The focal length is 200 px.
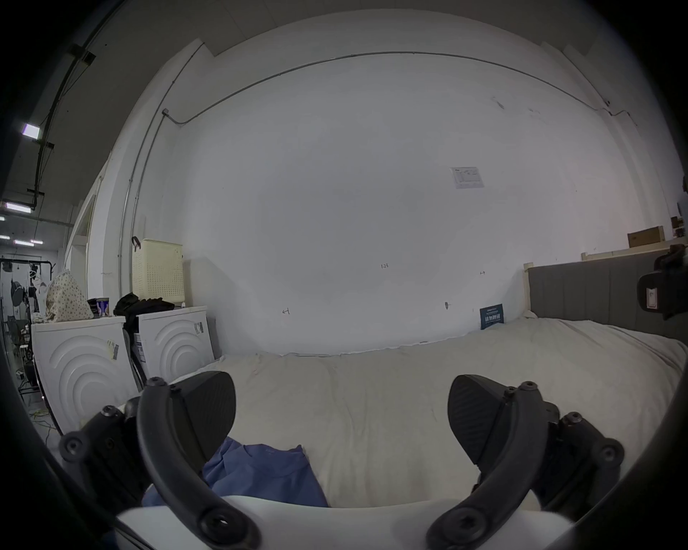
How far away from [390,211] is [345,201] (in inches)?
10.94

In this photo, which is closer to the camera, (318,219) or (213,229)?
(318,219)

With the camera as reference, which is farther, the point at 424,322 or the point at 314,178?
the point at 314,178

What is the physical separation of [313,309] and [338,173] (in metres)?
0.884

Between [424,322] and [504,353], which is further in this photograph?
[424,322]

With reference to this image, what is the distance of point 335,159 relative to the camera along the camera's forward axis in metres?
1.231

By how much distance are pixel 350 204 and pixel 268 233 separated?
0.570 m

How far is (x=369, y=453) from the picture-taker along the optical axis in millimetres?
322

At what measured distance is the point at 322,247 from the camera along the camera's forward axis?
1.225m

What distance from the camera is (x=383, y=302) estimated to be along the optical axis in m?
1.158

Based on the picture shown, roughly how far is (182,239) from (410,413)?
6.558 ft

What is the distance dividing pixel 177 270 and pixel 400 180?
5.617 ft

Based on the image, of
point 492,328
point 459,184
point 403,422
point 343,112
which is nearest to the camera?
point 403,422

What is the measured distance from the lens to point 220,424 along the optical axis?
0.063m

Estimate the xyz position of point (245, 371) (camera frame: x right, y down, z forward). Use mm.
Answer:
(-481, 463, 848)

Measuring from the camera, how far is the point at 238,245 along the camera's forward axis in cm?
131.9

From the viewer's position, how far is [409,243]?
115.2 cm

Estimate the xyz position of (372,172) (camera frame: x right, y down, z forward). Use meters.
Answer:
(0.181, -0.663, 1.195)

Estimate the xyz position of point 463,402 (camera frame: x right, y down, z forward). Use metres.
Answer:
(0.054, 0.058, 0.071)

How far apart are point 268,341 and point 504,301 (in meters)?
1.562

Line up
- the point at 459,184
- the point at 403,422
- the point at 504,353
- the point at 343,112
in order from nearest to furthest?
the point at 403,422 < the point at 504,353 < the point at 459,184 < the point at 343,112

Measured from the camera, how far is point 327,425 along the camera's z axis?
43.5 cm

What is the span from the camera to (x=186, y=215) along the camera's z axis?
142.4cm
